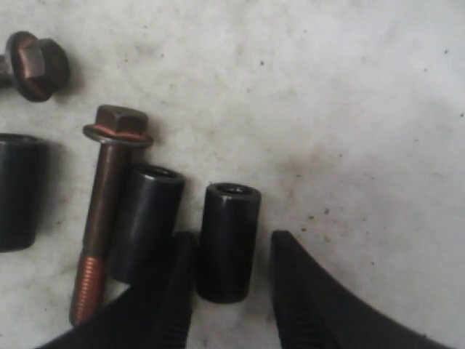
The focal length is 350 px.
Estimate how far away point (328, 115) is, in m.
0.116
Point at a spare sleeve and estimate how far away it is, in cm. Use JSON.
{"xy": [145, 217], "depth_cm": 10.4}
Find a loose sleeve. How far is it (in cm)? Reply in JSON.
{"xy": [15, 190], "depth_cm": 10.5}
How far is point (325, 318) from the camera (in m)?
0.069
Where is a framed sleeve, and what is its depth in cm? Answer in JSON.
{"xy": [227, 217], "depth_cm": 10.5}
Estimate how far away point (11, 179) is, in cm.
10.4
